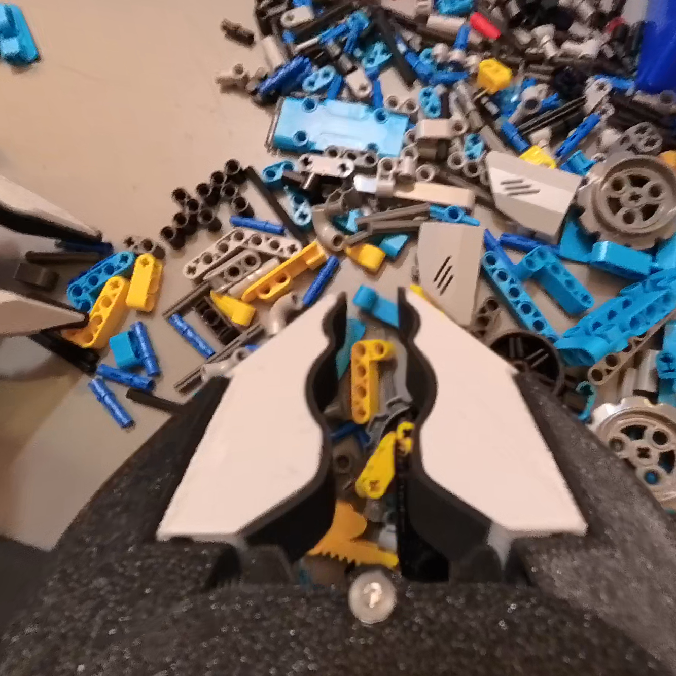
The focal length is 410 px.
### Looking at this photo, would you say the point at [254, 263] is nearer to the camera than the point at [461, 554]? Reply YES or NO.
NO.

### whats closer to the camera the point at [583, 482] or the point at [229, 297]
The point at [583, 482].

### Which sits closer to the camera, the point at [486, 403] or the point at [654, 558], in this frame?
The point at [654, 558].

### Distance between the point at [461, 554] and the point at [654, 558] please
(Unit: cm)
2.9 cm.

### Kindly provide the distance between the point at [583, 482] and the point at [254, 263]. (Unit: cm)
14.7 cm.

